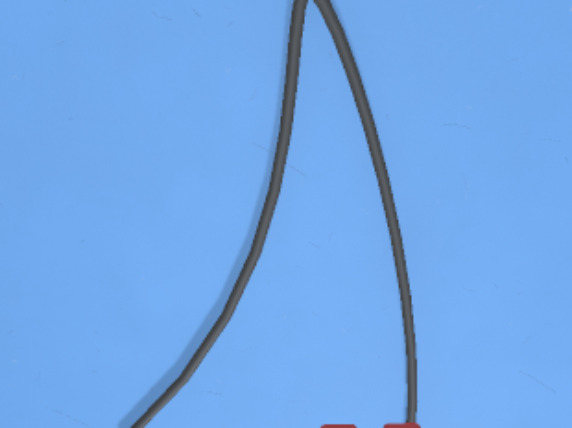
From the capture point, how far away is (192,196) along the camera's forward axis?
0.681 ft

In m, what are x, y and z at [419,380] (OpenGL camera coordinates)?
(0.061, -0.076, -0.225)

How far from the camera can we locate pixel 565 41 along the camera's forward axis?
0.620 feet

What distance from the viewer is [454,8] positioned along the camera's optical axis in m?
0.188

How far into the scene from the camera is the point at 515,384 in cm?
22.4

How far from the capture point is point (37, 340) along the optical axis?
0.226 meters

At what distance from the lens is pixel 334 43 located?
190 millimetres

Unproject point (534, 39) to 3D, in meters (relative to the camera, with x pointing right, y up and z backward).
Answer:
(0.087, 0.059, -0.189)

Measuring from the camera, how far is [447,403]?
228 mm

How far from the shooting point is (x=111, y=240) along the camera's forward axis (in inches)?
8.40

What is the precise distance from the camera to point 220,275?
8.49 inches
